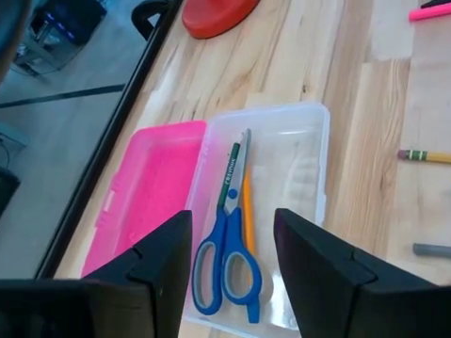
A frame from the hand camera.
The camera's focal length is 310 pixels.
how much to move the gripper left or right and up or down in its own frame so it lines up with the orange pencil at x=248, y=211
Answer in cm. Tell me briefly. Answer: It's 3.0cm right and 8.5cm down.
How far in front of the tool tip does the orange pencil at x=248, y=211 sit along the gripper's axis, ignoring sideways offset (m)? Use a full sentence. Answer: The along-axis distance from the fingertips to the orange pencil at x=248, y=211 works out to 0.176m.
